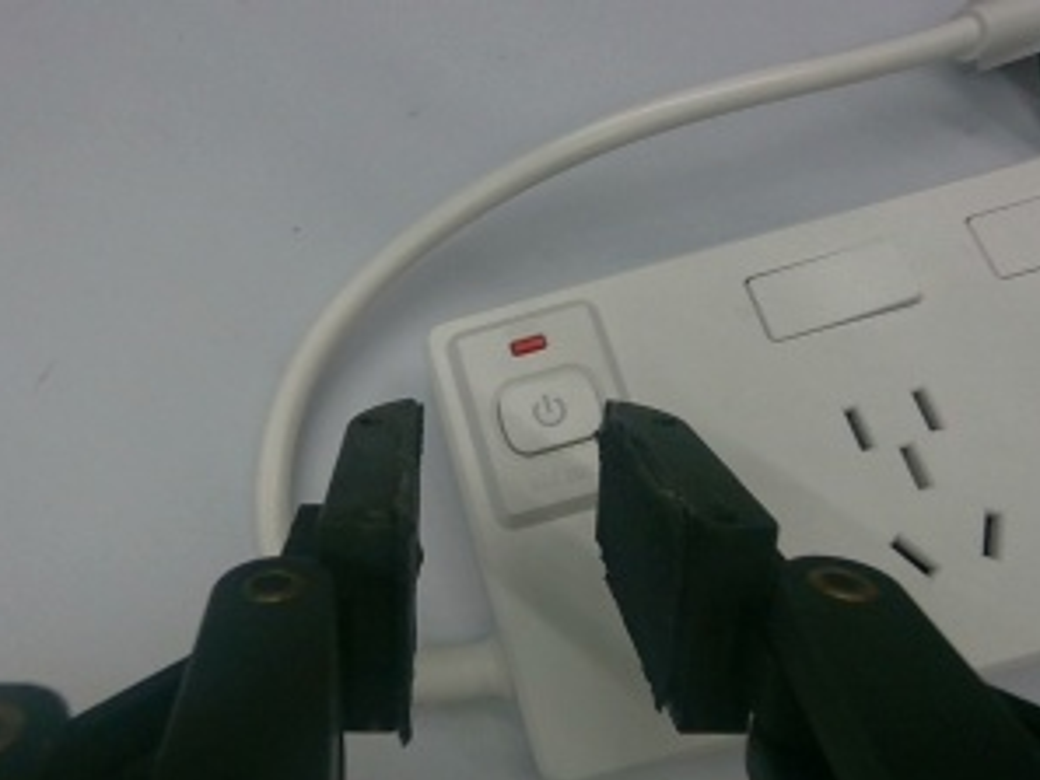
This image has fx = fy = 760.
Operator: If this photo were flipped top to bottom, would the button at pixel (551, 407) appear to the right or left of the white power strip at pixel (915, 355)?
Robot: left
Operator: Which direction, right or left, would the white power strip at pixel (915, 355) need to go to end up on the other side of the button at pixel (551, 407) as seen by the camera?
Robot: left
